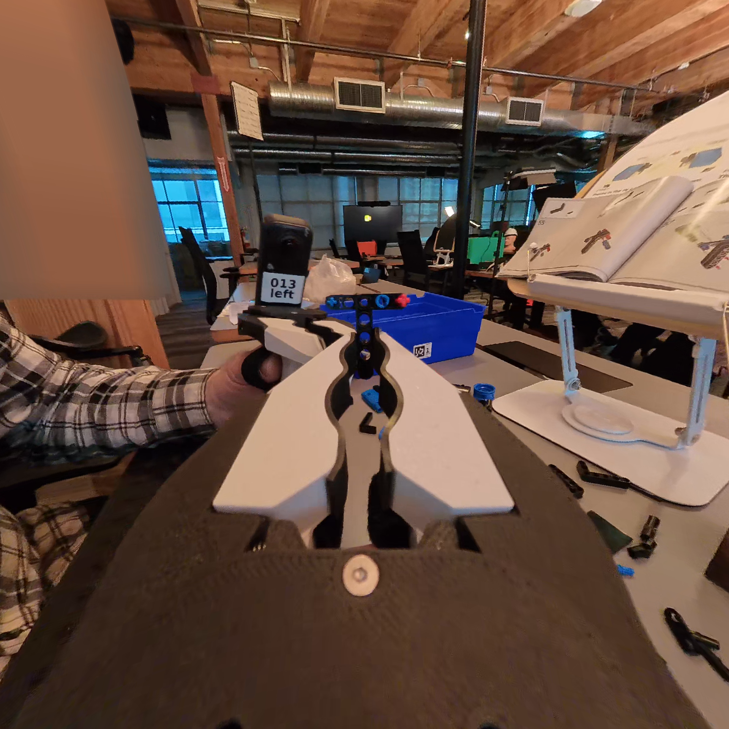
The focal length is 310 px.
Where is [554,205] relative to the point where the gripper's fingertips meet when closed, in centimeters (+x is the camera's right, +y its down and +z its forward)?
(27.4, -21.5, 29.1)

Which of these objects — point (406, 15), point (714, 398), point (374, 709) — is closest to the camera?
point (374, 709)

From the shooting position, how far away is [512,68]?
4460 mm

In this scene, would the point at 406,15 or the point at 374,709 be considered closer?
the point at 374,709

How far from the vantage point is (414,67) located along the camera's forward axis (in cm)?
420.0

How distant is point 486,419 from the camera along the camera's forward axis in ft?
0.280

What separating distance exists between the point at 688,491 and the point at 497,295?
2.510 metres

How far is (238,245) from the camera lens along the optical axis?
4.607 meters

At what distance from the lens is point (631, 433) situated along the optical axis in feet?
1.179

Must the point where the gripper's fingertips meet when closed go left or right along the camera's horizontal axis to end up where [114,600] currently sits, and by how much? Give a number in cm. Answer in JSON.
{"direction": "left", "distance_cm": 4.1}

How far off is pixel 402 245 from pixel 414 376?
9.878 feet

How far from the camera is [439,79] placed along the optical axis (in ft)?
14.488

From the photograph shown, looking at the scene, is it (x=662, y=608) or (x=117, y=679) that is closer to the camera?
(x=117, y=679)

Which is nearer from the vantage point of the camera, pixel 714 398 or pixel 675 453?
pixel 675 453

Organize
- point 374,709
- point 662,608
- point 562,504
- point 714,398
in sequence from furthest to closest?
point 714,398, point 662,608, point 562,504, point 374,709

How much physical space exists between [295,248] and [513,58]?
18.613ft

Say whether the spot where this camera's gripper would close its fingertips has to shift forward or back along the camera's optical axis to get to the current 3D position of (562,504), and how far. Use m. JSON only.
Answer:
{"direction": "back", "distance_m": 0.088}

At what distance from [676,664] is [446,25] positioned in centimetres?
505.0

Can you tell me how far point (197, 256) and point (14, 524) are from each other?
224.5 cm

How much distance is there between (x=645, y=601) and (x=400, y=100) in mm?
5385

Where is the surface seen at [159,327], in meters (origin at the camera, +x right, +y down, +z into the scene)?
(-2.718, -0.496, 4.058)

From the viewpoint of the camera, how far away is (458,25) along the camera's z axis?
3.578 metres

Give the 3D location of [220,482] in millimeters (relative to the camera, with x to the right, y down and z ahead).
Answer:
(-32, 26, 68)

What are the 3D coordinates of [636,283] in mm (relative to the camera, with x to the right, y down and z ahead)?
(257, -77, 289)

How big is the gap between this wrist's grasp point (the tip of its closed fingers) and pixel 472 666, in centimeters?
12.5

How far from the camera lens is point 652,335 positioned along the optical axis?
6.121 feet

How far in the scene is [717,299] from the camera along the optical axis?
0.232m
